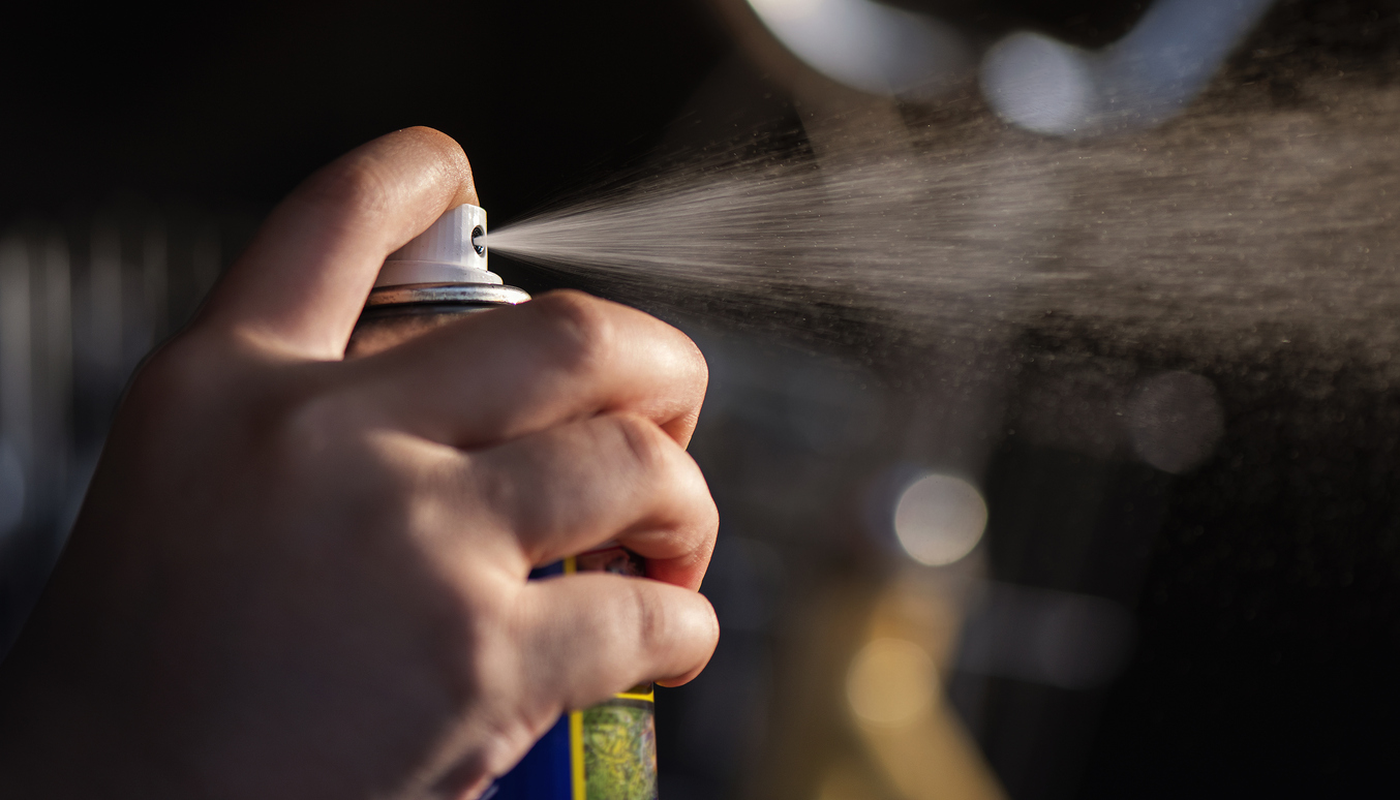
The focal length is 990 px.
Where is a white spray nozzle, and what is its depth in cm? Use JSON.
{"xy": [443, 253], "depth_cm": 17.2}
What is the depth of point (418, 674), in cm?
13.8
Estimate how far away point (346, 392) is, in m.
0.14
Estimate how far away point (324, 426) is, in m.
0.14
